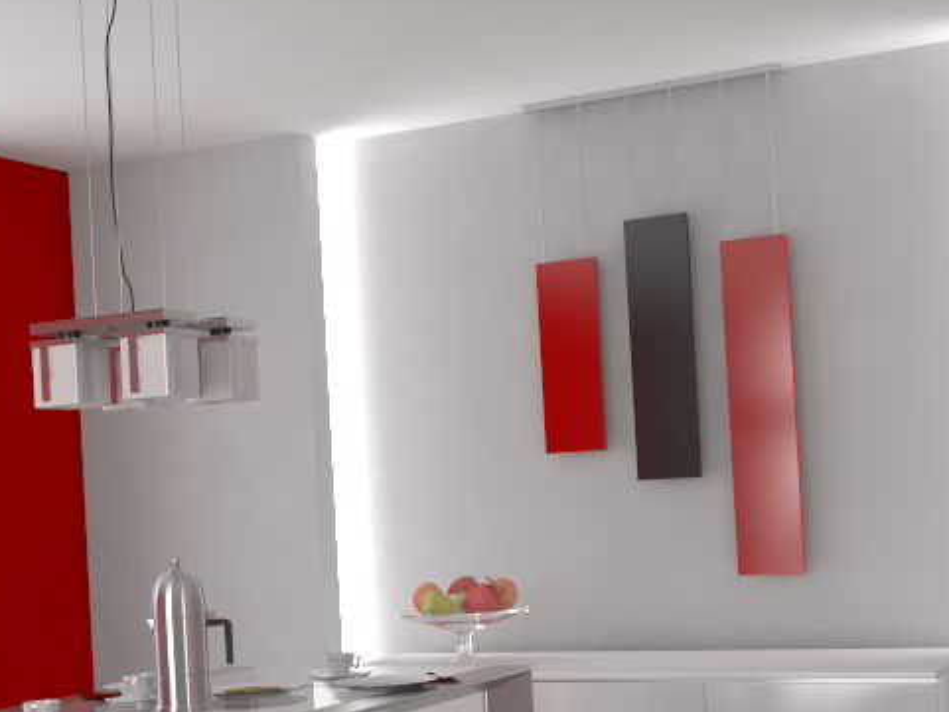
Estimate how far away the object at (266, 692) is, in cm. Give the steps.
Endpoints: (216, 697), (307, 686)
True size: about 18.2 cm
Size in the image = sqrt((307 - 216)^2 + (697 - 686)^2) = 92 px
Focal length: about 1750 px
Depth = focal length * true size / size in the image = 1750 * 18.2 / 92 = 346.2 cm
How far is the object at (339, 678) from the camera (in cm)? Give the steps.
Endpoints: (310, 676), (375, 674)
True size: about 13.7 cm
Size in the image = sqrt((375 - 310)^2 + (676 - 674)^2) = 65 px
Depth = focal length * true size / size in the image = 1750 * 13.7 / 65 = 368.8 cm
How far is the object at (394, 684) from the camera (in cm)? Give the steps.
Endpoints: (331, 682), (443, 681)
True size: about 22.3 cm
Size in the image = sqrt((443 - 331)^2 + (682 - 681)^2) = 112 px
Depth = focal length * true size / size in the image = 1750 * 22.3 / 112 = 348.4 cm
